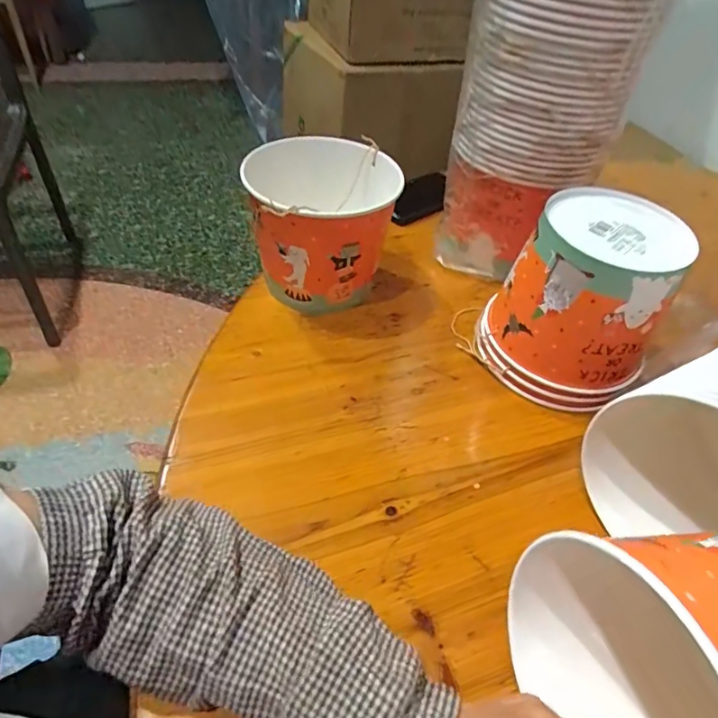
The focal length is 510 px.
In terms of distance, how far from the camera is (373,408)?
484 mm

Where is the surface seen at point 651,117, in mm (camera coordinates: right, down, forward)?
(939, -774, 1643)

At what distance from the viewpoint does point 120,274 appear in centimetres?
169.0

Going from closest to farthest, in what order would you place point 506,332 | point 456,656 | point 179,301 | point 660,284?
1. point 456,656
2. point 660,284
3. point 506,332
4. point 179,301

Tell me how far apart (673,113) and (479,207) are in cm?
142.2

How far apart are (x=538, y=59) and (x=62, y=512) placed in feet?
1.777

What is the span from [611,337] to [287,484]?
30.7cm

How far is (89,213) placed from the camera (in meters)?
1.821

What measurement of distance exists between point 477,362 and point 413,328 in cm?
7.8

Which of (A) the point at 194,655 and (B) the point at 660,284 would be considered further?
(B) the point at 660,284

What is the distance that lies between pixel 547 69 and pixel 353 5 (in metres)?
1.250

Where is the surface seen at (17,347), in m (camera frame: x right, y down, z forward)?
(-0.940, -0.031, 1.410)

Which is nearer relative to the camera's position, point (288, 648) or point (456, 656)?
point (288, 648)

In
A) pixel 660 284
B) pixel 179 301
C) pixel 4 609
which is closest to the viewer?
pixel 4 609

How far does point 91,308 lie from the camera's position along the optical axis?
1.522 metres

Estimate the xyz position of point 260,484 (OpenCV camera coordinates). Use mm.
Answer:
(-82, 104, 424)

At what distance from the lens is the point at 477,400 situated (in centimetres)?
50.9

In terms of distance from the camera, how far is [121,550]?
292 millimetres

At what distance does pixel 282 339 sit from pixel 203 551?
0.267m

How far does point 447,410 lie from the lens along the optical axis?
497mm

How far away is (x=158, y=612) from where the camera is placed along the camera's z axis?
0.289 m

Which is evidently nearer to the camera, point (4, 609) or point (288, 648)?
point (4, 609)

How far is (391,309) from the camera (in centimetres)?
58.0
